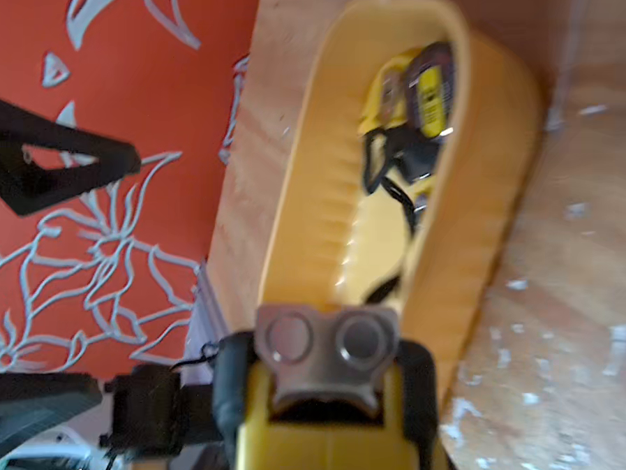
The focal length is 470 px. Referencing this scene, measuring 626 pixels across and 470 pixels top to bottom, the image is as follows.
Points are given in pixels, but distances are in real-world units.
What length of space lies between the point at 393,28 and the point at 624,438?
0.227 m

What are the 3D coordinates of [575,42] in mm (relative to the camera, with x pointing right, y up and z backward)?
(126, 86, -214)

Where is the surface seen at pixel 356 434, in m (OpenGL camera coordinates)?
(0.007, -0.027, -0.070)

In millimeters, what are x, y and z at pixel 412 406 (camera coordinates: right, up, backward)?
(15, -24, -73)

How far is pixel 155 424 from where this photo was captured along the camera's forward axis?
50.0cm

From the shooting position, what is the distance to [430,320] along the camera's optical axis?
0.232 metres

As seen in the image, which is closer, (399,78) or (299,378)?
(299,378)

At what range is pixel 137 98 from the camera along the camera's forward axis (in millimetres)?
716

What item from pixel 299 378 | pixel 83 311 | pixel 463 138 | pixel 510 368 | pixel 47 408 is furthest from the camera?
pixel 83 311

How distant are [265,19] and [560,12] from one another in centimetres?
50.4

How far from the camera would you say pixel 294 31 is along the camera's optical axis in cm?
55.0

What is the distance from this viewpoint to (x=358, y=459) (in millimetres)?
69

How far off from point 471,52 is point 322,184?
179 millimetres

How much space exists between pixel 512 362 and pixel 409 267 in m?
0.076

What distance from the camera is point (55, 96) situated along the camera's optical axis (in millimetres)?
677

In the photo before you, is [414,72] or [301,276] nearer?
[414,72]

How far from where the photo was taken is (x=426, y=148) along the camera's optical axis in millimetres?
253

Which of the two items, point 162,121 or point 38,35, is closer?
point 38,35

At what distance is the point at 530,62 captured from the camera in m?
0.236

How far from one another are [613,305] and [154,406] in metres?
0.448

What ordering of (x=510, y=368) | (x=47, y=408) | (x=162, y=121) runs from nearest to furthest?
(x=47, y=408)
(x=510, y=368)
(x=162, y=121)

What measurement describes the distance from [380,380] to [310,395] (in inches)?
0.43

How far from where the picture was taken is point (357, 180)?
0.360 meters
